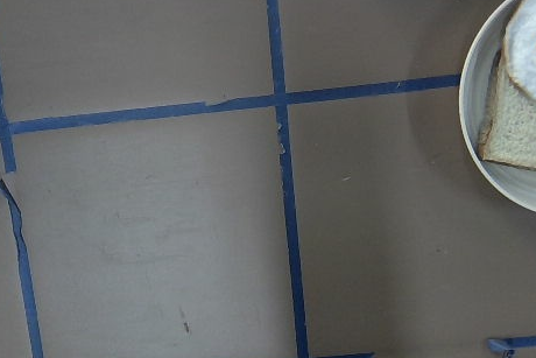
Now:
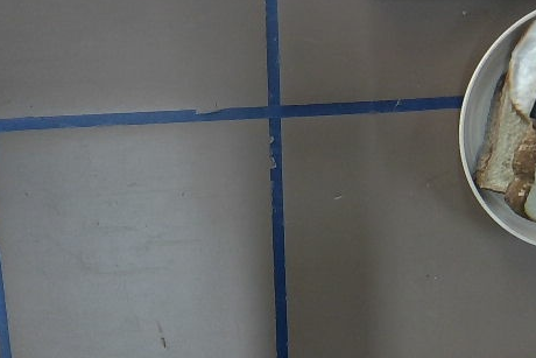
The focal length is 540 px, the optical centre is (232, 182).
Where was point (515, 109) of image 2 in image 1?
[512, 82]
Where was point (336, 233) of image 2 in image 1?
[346, 213]
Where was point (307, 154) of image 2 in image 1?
[314, 138]
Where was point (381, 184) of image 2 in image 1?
[387, 163]
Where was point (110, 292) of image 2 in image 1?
[132, 281]
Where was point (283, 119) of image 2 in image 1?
[289, 106]
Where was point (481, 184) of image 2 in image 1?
[484, 157]
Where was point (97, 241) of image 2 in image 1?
[118, 233]
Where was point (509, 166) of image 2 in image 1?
[510, 137]
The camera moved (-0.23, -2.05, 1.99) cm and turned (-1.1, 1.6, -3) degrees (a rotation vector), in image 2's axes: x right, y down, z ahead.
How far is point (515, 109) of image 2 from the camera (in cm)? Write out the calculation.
Same point in image 1: (512, 82)
Lens distortion: small
With the camera's turn undone = (512, 82) rotated by (1.1, -1.6, 3) degrees = (499, 87)
Shift in y = 87 - 109 = -22 px
Pixels from centre = 87 - 182 = -95 px
Depth = (focal length * move down - pixels from centre * move ahead) / shift = (540 * (-2.05) - (-95) * 1.99) / (-22) = (-1107 - (-189.05)) / (-22) = -917.95 / (-22) = 41.7 cm
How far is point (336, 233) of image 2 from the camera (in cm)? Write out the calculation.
Same point in image 1: (346, 213)
Lens distortion: small
With the camera's turn undone = (346, 213) rotated by (1.1, -1.6, 3) degrees = (329, 208)
Shift in y = 208 - 233 = -25 px
Pixels from centre = 208 - 182 = 26 px
Depth = (focal length * move down - pixels from centre * move ahead) / shift = (540 * (-2.05) - 26 * 1.99) / (-25) = (-1107 - 51.74) / (-25) = -1158.74 / (-25) = 46.3 cm
